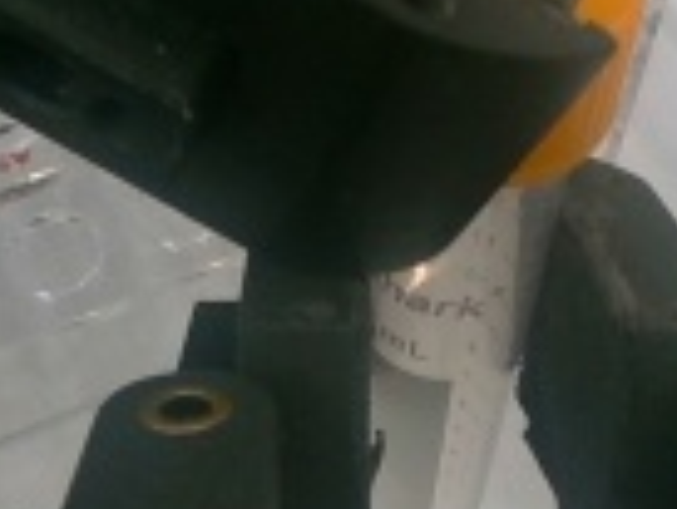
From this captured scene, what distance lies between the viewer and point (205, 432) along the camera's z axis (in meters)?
0.07

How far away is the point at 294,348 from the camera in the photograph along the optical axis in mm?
75

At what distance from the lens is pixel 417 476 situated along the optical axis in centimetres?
10.2

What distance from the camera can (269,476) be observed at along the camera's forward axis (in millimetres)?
67

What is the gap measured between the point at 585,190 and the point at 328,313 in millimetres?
28

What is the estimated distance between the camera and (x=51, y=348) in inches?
8.15

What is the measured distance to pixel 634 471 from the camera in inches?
3.08

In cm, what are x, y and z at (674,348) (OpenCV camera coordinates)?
(2.4, 0.7, 7.4)

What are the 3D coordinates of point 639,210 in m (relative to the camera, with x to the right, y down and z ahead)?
(0.025, -0.004, 0.090)

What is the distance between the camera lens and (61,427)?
205mm

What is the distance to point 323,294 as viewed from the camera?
7.8cm

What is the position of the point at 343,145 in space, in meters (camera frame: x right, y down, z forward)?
(0.000, -0.006, 0.064)

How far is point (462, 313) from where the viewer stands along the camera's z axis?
9.0cm
